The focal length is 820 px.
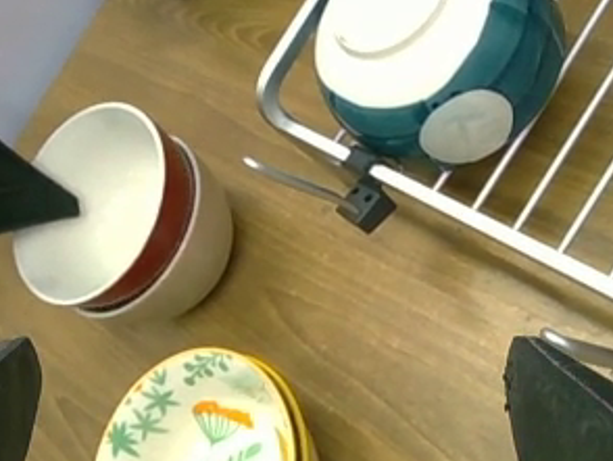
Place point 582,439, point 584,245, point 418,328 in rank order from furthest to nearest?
point 418,328 → point 584,245 → point 582,439

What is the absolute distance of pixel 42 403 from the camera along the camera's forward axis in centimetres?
55.7

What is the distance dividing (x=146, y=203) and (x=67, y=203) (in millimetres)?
48

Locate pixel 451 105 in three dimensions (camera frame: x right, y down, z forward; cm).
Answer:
(6.1, -5.2, 34.4)

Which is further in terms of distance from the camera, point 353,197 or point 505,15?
point 353,197

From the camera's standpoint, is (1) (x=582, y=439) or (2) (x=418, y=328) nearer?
(1) (x=582, y=439)

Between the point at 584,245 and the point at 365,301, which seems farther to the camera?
the point at 365,301

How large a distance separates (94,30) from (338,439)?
1.496ft

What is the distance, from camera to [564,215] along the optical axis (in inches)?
15.28

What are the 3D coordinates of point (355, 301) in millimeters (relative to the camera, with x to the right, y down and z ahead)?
(26, 38, 439)

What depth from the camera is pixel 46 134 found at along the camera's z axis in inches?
27.28

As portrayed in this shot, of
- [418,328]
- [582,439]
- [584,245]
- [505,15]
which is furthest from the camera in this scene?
[418,328]

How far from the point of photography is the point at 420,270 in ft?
1.39

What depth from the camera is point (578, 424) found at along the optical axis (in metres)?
0.11

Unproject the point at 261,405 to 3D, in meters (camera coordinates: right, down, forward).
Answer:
(-0.022, 0.087, 0.406)

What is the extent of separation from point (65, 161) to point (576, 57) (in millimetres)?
294

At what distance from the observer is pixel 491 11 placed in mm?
337

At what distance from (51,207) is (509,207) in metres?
0.26

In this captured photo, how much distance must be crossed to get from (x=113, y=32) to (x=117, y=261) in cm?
26.7

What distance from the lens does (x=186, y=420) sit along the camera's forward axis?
42.3cm

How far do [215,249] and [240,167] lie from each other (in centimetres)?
9.2

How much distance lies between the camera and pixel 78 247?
0.50 m

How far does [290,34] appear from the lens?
40.3 centimetres
